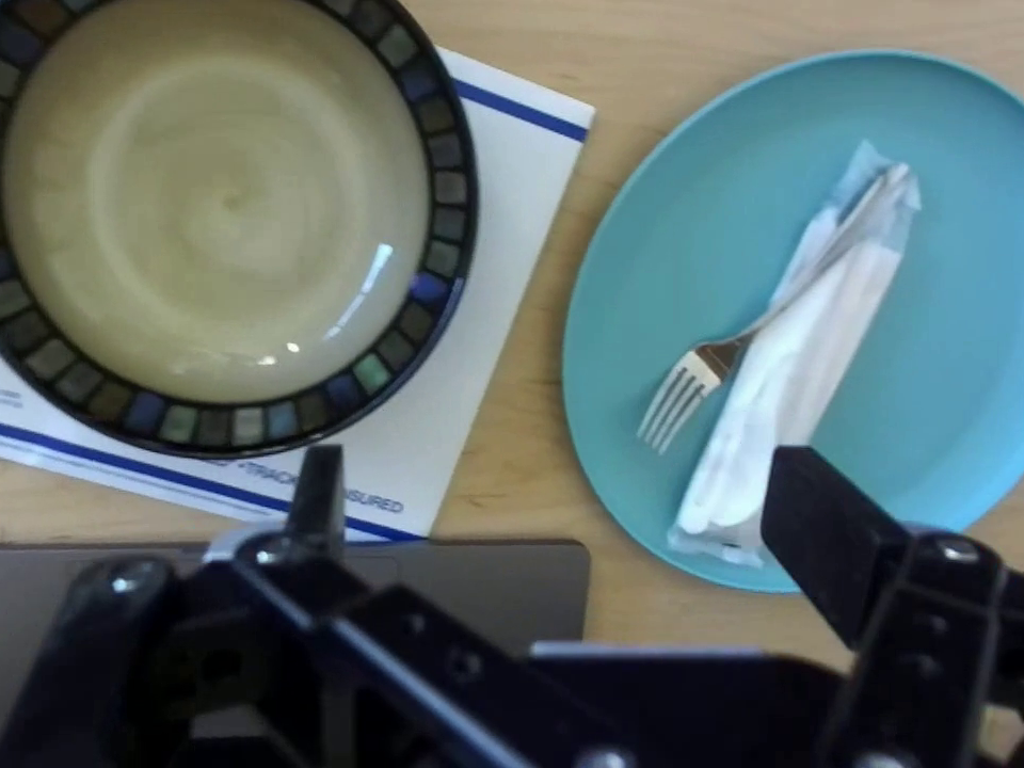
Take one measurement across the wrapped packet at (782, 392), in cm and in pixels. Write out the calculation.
True size ≈ 20.8 cm
Edge pixels: (710, 554), (887, 161)
Apparent size = √((887 − 710)² + (554 − 161)²) = 431 px
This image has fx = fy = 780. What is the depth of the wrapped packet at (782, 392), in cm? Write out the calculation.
Distance = focal length × true size ÷ apparent size = 780 × 20.8 ÷ 431 = 37.6 cm
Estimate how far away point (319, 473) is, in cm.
14.2
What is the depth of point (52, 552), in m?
0.378
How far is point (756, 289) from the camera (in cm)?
38.0
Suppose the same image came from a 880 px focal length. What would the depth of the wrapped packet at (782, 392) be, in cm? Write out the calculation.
Distance = focal length × true size ÷ apparent size = 880 × 20.8 ÷ 431 = 42.5 cm
